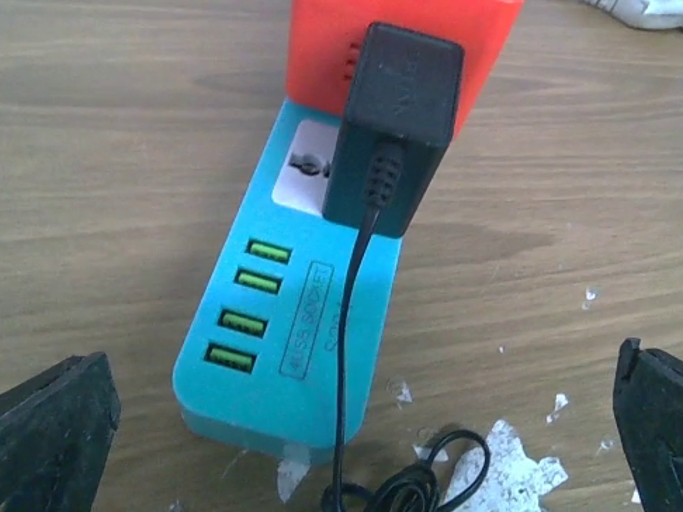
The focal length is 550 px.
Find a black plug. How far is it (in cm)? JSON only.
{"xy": [399, 114], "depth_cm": 12.6}
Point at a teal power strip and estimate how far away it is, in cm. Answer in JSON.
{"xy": [256, 362], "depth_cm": 13.5}
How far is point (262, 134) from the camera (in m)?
0.213
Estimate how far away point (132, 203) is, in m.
0.189
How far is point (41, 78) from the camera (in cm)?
21.0
